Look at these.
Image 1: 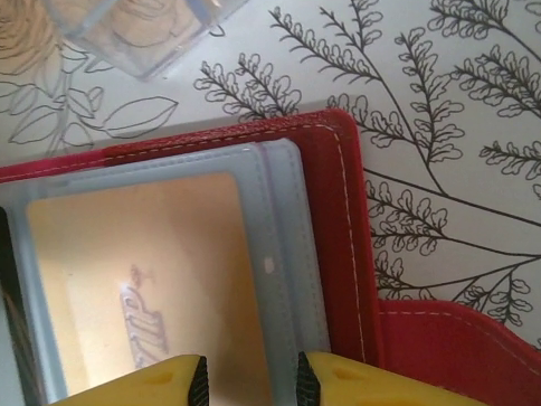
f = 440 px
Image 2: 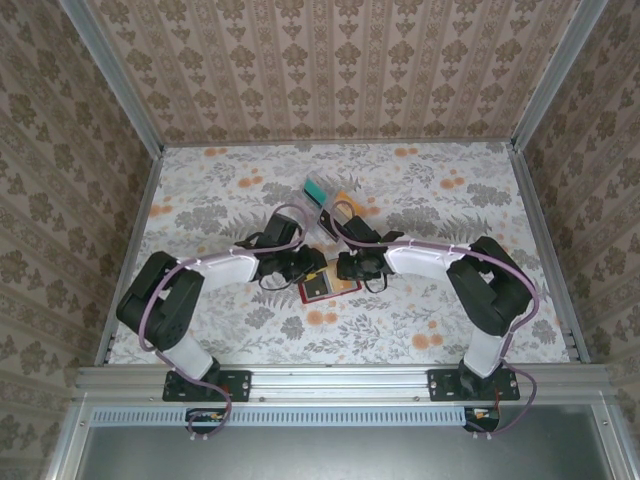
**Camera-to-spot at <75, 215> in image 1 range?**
9.8 cm.

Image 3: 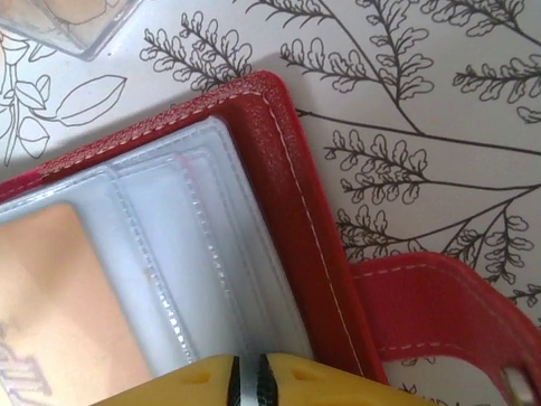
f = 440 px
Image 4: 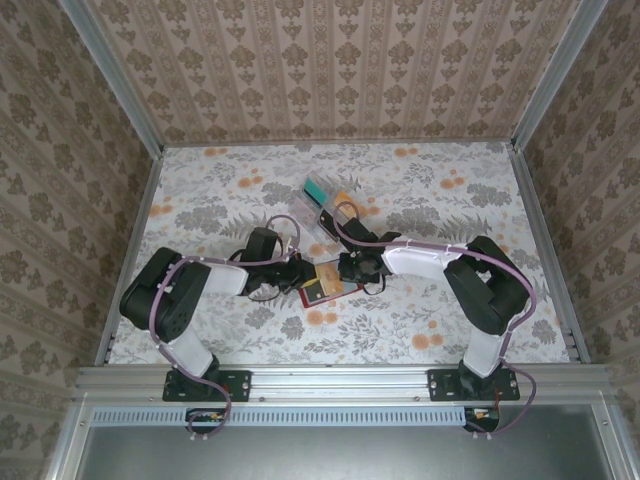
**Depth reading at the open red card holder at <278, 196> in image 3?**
8.5 cm.

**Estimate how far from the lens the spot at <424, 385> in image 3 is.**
9.0 cm.

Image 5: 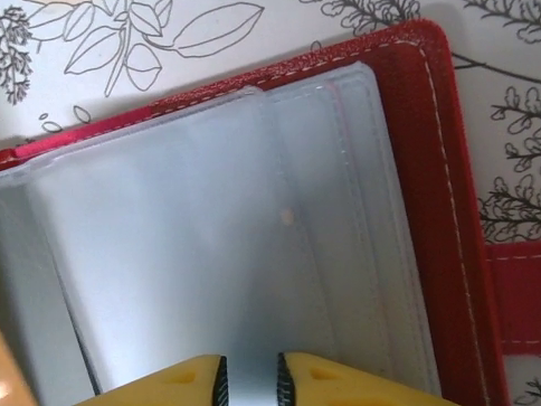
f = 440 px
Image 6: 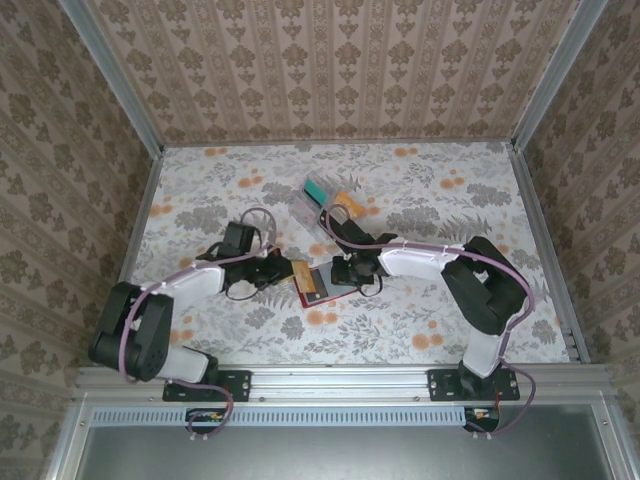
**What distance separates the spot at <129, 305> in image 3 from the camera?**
9.3 cm.

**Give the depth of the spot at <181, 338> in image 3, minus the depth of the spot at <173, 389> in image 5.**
2.1 cm.

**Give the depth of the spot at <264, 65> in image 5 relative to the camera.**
8.6 cm.

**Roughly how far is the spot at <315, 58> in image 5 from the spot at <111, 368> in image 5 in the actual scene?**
8.1 cm.

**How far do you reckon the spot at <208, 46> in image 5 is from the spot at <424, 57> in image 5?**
4.2 cm.

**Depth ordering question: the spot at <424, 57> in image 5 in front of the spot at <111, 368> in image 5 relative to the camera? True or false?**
True.

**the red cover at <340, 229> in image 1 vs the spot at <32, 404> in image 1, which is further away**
The spot at <32, 404> in image 1.

